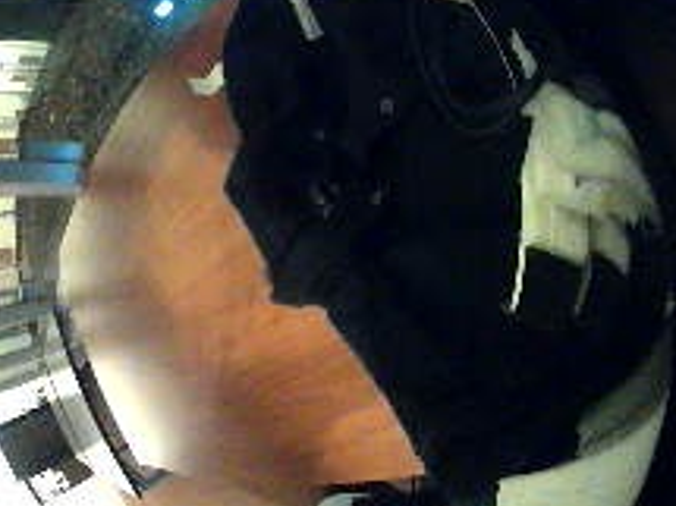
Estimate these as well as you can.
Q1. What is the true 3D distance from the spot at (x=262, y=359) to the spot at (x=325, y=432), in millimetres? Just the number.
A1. 92

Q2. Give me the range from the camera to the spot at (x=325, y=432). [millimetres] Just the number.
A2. 178

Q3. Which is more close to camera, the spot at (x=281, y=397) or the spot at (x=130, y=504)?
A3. spot at (x=281, y=397)

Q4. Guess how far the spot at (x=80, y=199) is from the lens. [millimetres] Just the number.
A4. 291

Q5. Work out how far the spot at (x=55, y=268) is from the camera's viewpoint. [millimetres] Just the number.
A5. 954

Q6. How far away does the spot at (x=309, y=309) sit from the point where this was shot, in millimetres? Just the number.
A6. 187

